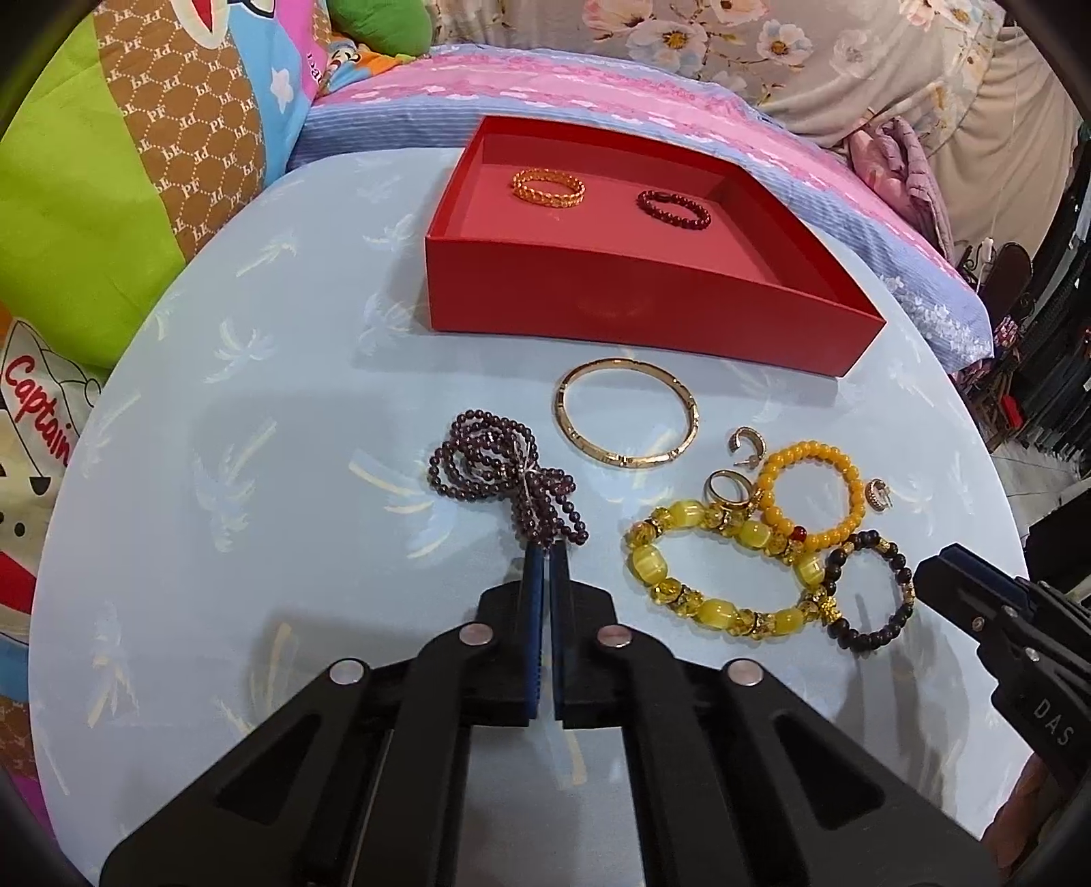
Operator: In a 1x2 grid whose cells are indexed by increasing x, which cell contains the red box seen at (748,288), column 0 or column 1?
Robot: column 1
Operator: The red box seen at (748,288) would end up on which side, left or right, if the picture were turned through 180°?
Robot: left
